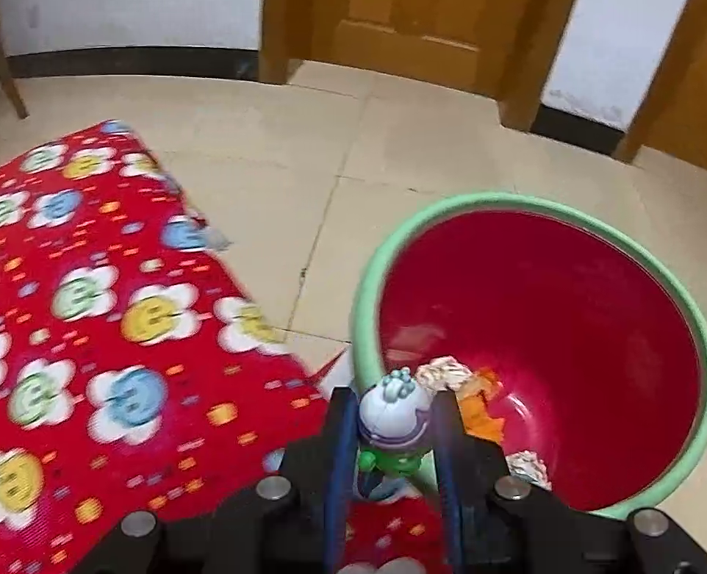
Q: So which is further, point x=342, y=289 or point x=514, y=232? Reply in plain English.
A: In terms of distance to the camera, between point x=342, y=289 and point x=514, y=232 the larger belongs to point x=342, y=289.
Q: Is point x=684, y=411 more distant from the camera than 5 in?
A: yes
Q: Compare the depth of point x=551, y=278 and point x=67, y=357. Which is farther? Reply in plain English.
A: In terms of distance to the camera, between point x=551, y=278 and point x=67, y=357 the larger belongs to point x=551, y=278.
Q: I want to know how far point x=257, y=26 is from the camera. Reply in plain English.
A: The range from the camera to point x=257, y=26 is 52.8 in.
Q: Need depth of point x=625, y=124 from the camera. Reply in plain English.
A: Looking through the camera, point x=625, y=124 is about 52.2 in away.
